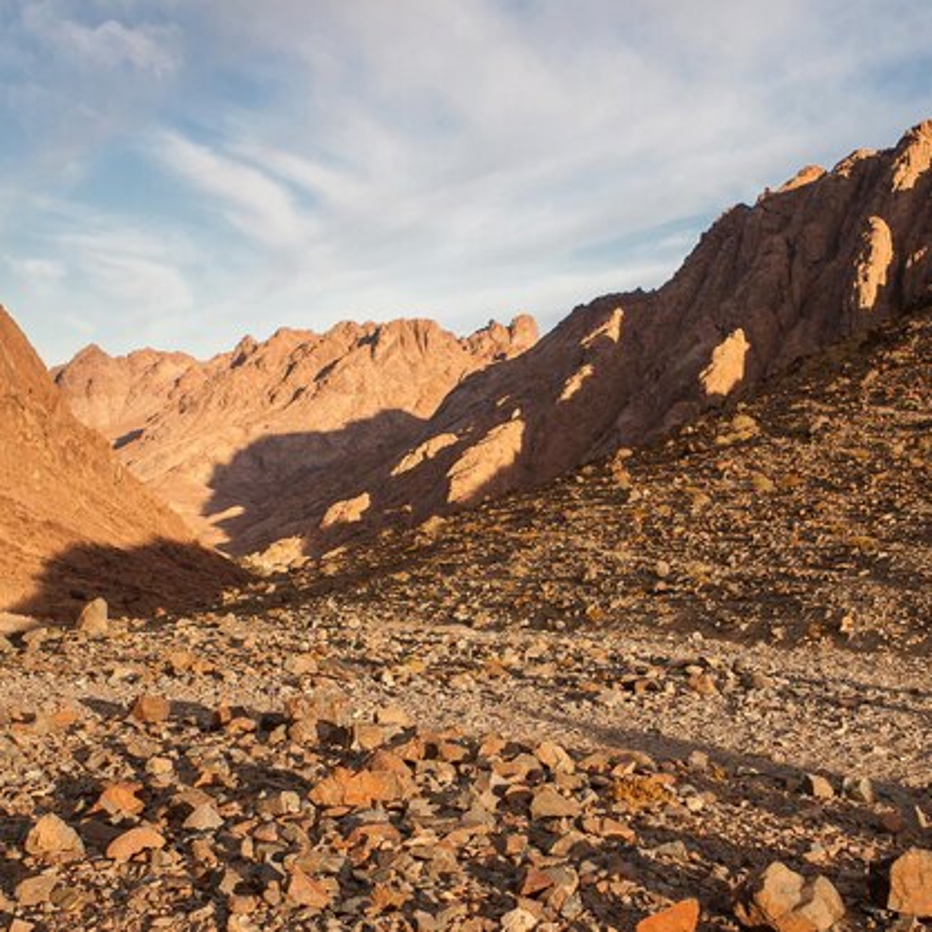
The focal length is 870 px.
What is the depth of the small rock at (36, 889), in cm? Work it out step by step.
Endpoints: (13, 892), (58, 879)
True size ≈ 31.6 cm
Size in the image = √((58 − 13)² + (892 − 879)²) = 47 px
Distance = focal length × true size / size in the image = 870 × 31.6 / 47 = 584.9 cm
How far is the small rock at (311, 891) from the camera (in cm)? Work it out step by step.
Endpoints: (286, 897), (331, 897)
True size ≈ 30.5 cm
Size in the image = 331 − 286 = 45 px
Distance = focal length × true size / size in the image = 870 × 30.5 / 45 = 589.7 cm
